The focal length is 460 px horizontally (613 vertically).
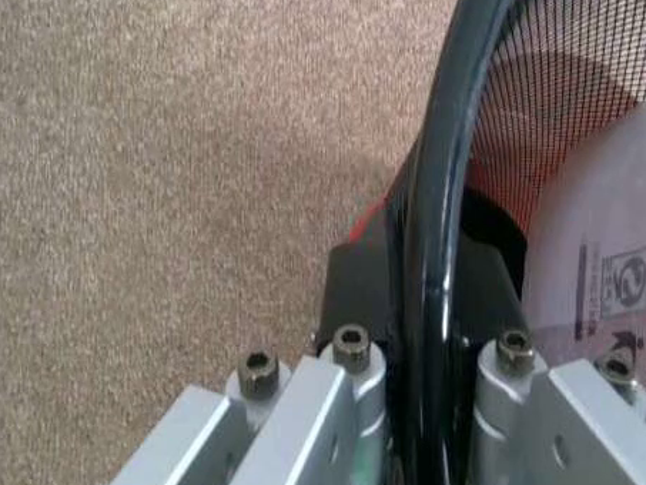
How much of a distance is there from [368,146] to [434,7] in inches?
4.38

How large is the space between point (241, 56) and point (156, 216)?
0.345 feet

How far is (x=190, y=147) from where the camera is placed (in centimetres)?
33.3

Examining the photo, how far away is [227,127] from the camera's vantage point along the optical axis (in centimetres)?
33.9

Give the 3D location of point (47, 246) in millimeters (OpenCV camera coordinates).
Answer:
(-172, 2, 310)

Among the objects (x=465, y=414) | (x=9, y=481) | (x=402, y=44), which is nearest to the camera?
(x=465, y=414)

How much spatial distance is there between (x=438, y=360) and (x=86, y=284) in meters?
0.28

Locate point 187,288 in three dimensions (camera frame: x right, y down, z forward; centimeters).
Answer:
(-9.0, 2.3, 32.2)

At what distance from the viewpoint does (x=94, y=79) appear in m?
0.33

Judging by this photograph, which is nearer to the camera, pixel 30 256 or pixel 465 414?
pixel 465 414

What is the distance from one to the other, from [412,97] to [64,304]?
0.882 feet

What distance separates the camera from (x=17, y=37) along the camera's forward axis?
1.049 feet

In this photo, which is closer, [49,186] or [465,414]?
[465,414]

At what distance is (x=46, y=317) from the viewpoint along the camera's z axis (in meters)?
0.31

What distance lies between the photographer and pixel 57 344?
30.5 cm

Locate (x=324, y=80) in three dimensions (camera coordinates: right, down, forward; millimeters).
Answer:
(2, -93, 356)

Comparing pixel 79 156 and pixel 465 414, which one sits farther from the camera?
pixel 79 156

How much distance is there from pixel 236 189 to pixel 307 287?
72 mm

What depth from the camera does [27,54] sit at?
320 millimetres

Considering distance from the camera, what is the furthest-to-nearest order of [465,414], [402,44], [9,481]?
[402,44] > [9,481] > [465,414]

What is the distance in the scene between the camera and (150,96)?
0.33 metres

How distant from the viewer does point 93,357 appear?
1.009ft

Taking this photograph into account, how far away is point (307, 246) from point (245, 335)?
0.208ft
